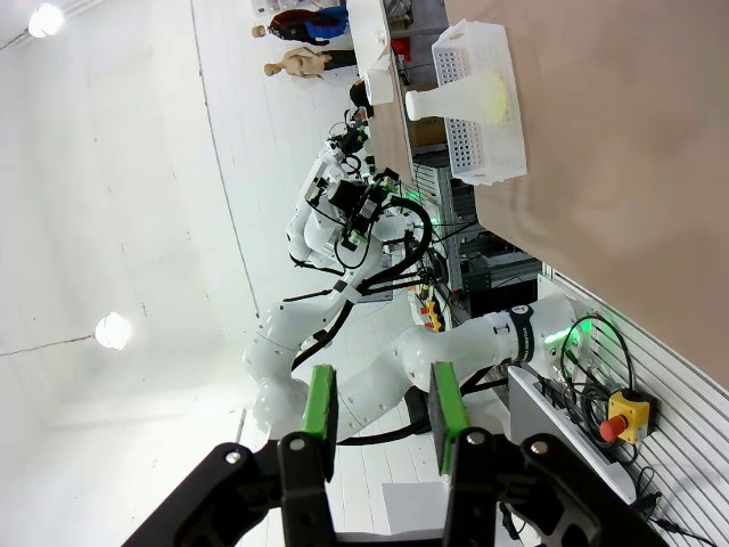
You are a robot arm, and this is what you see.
Q: Estimate the camera's range to the spot at pixel (647, 171).
[A] 0.37 m
[B] 0.21 m
A: A
Q: Estimate the camera's range to the spot at pixel (99, 421).
[A] 2.19 m
[B] 3.35 m
[C] 1.44 m
A: B
Q: Estimate the camera's range to the spot at pixel (280, 59).
[A] 1.99 m
[B] 1.03 m
[C] 7.37 m
[D] 3.83 m
A: D
